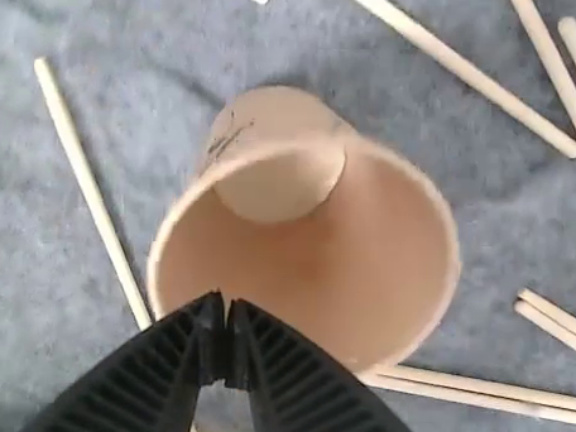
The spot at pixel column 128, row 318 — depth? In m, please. 0.248 meters
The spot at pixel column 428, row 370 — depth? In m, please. 0.263 meters
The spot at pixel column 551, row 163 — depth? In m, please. 0.226 meters
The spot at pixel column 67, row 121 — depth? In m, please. 0.214 meters
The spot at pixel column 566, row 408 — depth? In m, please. 0.273 meters
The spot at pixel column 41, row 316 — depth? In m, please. 0.247 meters
